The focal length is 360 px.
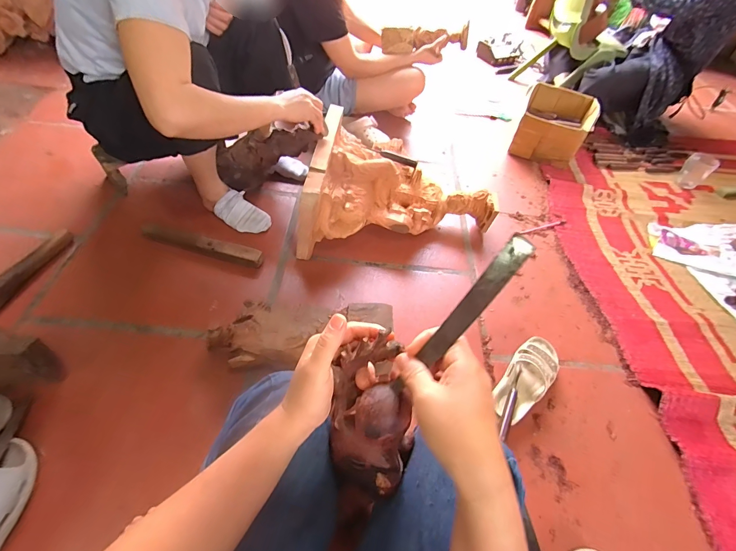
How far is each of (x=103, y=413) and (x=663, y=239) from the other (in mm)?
1514

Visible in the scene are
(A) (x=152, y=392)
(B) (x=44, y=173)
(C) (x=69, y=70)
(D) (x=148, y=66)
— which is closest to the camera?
(D) (x=148, y=66)

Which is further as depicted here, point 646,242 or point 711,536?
point 646,242

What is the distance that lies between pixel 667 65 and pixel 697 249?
0.800 m

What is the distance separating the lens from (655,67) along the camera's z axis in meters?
1.391

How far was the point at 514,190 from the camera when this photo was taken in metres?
1.221

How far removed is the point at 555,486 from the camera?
66.0cm

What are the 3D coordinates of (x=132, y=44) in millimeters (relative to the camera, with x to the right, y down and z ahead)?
(-401, -394, 612)

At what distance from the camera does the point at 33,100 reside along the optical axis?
53.04 inches

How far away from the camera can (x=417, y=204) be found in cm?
99.5

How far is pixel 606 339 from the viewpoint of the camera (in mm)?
875

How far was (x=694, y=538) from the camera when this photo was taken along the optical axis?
62.4 cm

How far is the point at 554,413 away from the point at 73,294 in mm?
1100

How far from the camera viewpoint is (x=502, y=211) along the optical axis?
3.807ft

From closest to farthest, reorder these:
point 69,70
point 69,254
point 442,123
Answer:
point 69,70 → point 69,254 → point 442,123

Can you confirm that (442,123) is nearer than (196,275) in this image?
No

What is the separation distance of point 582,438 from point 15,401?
107.5 cm

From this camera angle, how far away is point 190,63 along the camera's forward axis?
65.3 centimetres

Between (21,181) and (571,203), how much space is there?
1.678 meters

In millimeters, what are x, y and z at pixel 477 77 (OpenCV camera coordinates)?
(524, -943, 1712)

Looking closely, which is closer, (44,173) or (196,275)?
(196,275)

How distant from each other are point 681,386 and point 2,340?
1333 mm

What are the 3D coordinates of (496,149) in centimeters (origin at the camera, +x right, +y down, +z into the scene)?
(48.3, -47.3, 135.1)
